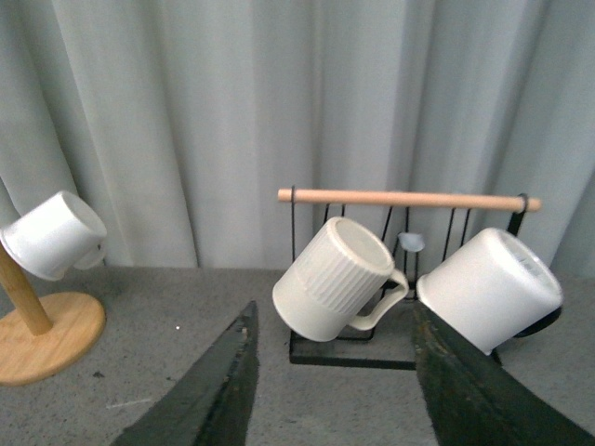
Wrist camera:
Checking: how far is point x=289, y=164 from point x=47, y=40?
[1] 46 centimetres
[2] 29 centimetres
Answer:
[2]
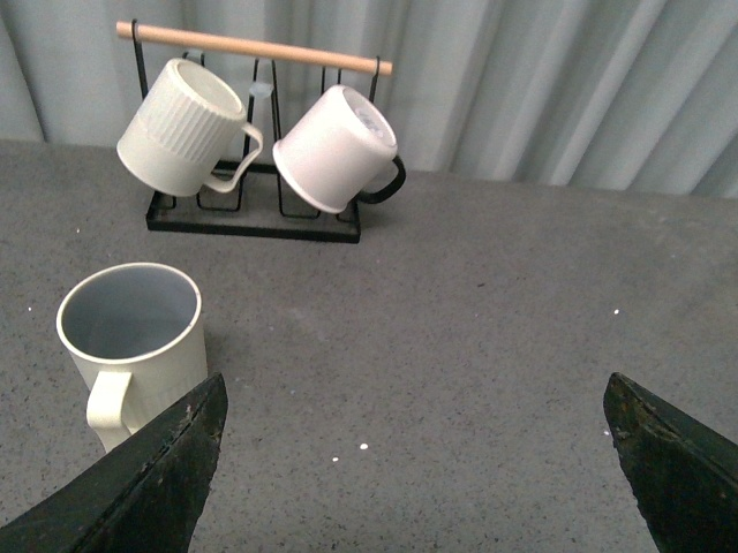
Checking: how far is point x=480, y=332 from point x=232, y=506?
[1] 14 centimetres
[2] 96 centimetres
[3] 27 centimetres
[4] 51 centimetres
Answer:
[3]
